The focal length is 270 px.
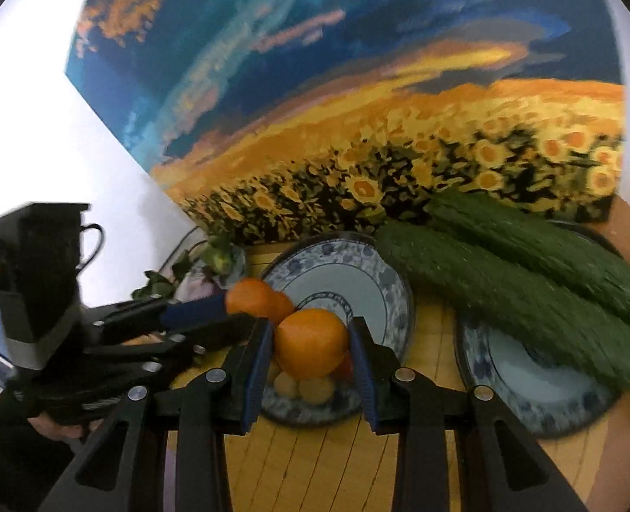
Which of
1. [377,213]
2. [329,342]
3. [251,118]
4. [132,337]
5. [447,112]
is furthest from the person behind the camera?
[377,213]

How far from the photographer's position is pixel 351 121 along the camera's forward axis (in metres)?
0.16

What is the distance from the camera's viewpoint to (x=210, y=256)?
32.0 cm

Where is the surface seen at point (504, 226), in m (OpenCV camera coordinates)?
(0.110, -0.017, 0.126)

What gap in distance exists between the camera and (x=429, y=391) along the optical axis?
0.225 ft

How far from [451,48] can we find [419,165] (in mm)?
88

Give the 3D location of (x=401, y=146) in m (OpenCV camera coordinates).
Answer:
(0.059, -0.074, 0.164)

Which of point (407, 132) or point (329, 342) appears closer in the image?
point (329, 342)

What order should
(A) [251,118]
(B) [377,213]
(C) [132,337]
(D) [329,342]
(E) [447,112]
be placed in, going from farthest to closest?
(B) [377,213] > (A) [251,118] > (C) [132,337] > (E) [447,112] > (D) [329,342]

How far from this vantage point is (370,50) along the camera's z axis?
0.379ft

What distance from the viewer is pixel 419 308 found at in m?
0.18

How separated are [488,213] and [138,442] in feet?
0.62

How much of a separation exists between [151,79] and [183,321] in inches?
8.49

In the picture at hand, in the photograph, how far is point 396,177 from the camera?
0.614ft

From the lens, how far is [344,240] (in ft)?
0.79

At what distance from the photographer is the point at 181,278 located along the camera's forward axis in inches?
12.39

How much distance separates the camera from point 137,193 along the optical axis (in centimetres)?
36.9

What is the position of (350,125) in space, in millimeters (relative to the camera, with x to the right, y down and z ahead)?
(25, -89, 165)

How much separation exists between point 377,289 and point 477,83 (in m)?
0.17

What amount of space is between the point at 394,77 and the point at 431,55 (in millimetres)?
27

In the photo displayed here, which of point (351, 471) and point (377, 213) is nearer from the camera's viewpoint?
point (351, 471)

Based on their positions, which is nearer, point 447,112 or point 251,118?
point 447,112

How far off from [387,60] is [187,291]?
0.28m
